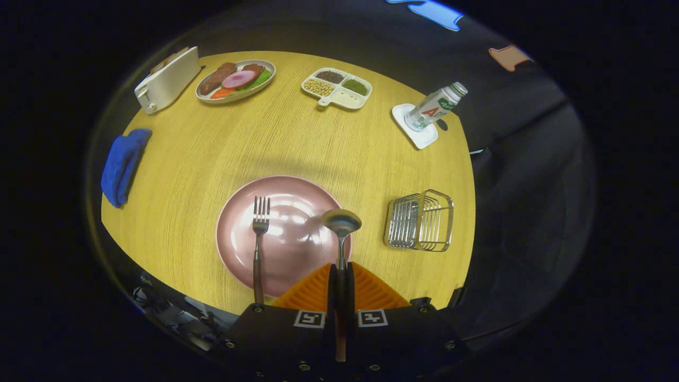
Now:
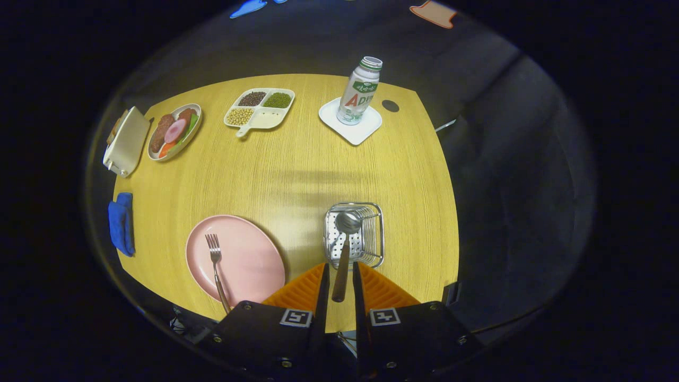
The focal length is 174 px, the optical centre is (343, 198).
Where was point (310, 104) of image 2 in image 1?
[382, 101]
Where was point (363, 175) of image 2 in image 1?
[420, 176]
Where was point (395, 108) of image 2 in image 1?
[445, 127]
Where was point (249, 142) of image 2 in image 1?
[326, 114]
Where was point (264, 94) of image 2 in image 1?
[342, 77]
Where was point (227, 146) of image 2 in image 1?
[300, 110]
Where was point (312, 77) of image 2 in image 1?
[381, 77]
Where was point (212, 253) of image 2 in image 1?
[256, 221]
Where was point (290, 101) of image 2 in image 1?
[368, 92]
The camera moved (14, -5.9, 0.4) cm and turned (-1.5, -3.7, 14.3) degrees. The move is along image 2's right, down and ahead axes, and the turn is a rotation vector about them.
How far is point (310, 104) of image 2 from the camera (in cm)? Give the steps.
In image 1: (382, 101)
Lens distortion: too large to triangulate
Depth by eye: about 38.4 cm
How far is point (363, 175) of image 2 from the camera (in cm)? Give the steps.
In image 1: (420, 176)
Lens distortion: too large to triangulate
Depth by eye: about 35.1 cm
